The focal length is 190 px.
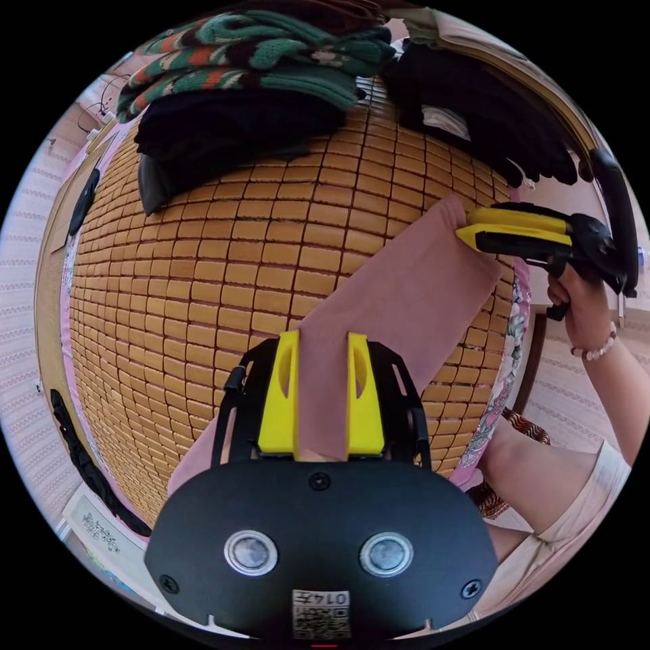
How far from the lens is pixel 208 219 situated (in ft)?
0.54

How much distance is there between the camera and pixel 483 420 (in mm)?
198

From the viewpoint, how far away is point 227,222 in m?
0.17

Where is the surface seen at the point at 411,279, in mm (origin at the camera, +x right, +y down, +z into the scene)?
(80, -50, 170)

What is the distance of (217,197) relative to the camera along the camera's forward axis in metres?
0.16

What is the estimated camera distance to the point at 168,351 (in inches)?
7.11

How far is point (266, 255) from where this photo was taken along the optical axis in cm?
17.2

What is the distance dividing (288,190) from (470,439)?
391 millimetres

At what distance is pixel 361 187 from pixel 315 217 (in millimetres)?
61

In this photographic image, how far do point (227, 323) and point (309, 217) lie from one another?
0.441 ft

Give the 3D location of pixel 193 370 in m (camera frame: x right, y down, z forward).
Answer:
(-0.154, 0.043, 0.183)

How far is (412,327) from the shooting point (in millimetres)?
176

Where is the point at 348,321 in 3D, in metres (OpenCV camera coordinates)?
(0.018, -0.010, 0.171)

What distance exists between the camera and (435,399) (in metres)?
0.19

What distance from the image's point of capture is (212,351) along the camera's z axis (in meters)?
0.18

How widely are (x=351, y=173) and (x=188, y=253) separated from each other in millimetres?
200

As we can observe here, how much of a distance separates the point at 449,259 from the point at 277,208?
186 millimetres

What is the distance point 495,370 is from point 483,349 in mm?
43
